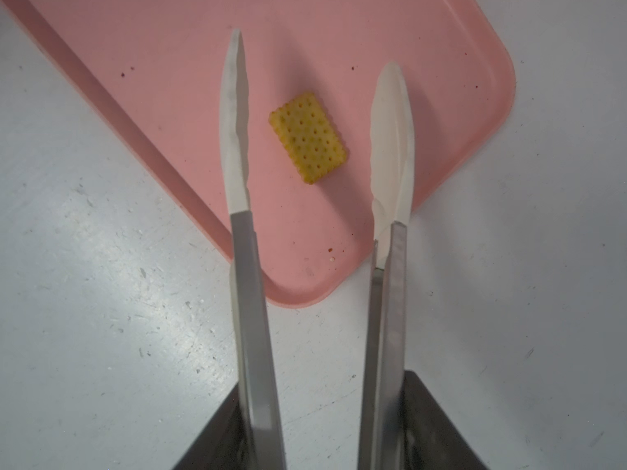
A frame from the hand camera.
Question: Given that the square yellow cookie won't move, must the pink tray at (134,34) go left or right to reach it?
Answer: right

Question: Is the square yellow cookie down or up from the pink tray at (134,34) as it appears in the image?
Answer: down

